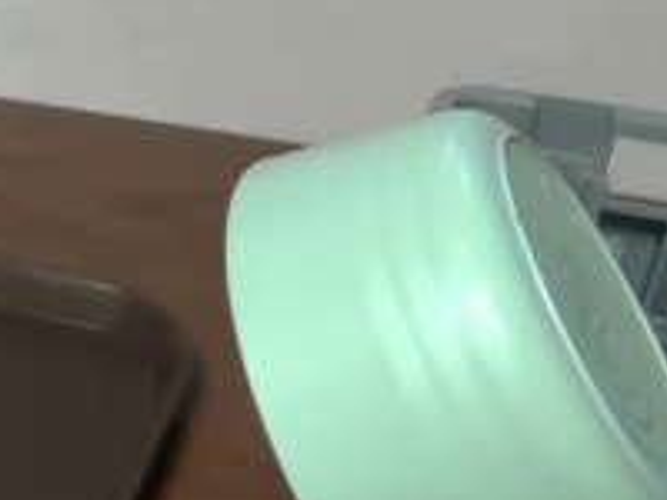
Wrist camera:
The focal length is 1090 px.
The surface at x=281, y=188 is at a depth of eighteen centimetres.
The distance from the camera to the surface at x=488, y=181 is seventeen centimetres.
Depth comparison of the surface at x=655, y=468 and the surface at x=68, y=181: the farther is the surface at x=68, y=181.
The distance of the surface at x=131, y=31 from the surface at x=165, y=255 is about seventeen centimetres.
Going straight from the surface at x=455, y=41 to the surface at x=281, y=188 covers forty-three centimetres.
